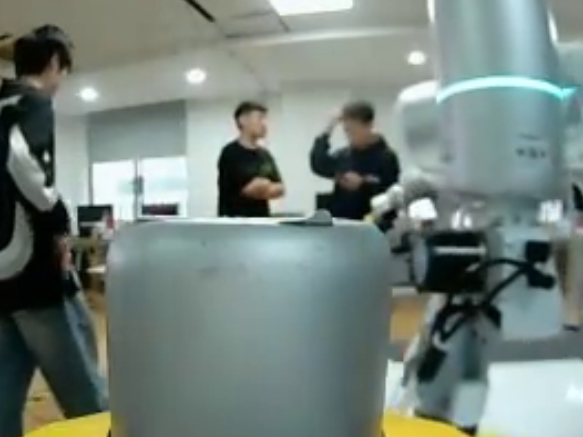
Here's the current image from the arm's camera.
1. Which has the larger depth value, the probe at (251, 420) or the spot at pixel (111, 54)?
the spot at pixel (111, 54)
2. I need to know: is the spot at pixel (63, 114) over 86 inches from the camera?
yes
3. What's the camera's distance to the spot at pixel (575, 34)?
142.0 inches
